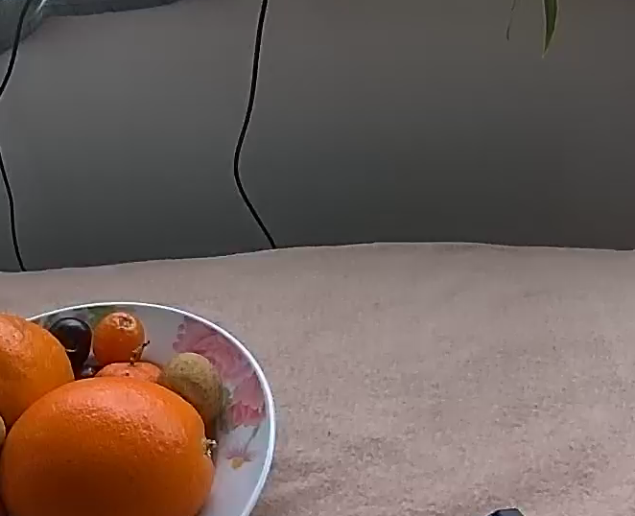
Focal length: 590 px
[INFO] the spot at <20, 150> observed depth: 18.8 in
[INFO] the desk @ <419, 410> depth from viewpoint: 10.2 in
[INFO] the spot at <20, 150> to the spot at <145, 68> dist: 5.5 in
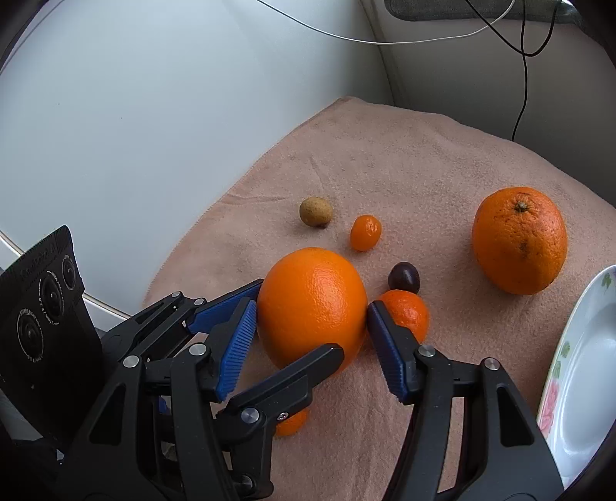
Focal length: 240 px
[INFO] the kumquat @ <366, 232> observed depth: 6.9 in
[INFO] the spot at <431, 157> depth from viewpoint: 8.1 in
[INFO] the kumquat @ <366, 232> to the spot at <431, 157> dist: 4.5 in
